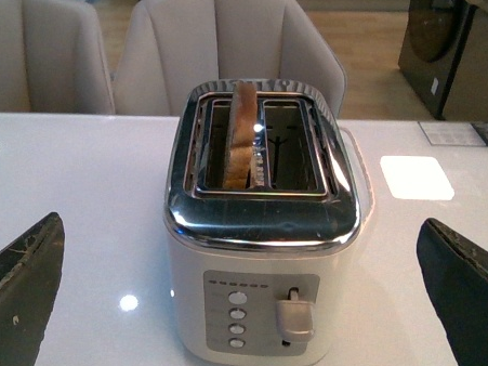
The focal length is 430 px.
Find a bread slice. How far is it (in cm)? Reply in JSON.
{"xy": [244, 105], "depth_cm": 37.9}
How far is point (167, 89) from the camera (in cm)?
93.7
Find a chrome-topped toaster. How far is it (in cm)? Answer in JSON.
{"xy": [261, 249], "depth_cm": 29.6}
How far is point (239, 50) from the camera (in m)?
0.96
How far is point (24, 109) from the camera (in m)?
0.96
